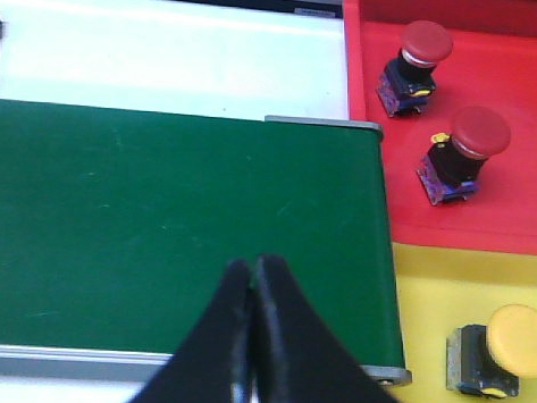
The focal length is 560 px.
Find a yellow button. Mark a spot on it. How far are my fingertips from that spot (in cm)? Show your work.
Where the fingertips would meet: pixel (266, 303), depth ~ 11.7 cm
Yellow button: pixel (523, 344), depth ~ 28.8 cm
Ahead = object depth - fingertip depth = 28.8 - 11.7 = 17.1 cm
Right of the fingertips ~ 13.6 cm
Down from the fingertips ~ 6.7 cm
Distance = sqrt(ahead**2 + right**2 + down**2) = sqrt(17.1**2 + 13.6**2 + 6.7**2) = 22.9 cm
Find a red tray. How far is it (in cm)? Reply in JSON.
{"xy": [534, 59], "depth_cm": 50.3}
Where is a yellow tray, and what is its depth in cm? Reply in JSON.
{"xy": [451, 287], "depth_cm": 38.0}
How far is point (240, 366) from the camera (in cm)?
7.6
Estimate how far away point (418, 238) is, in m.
0.365
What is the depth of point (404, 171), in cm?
42.6
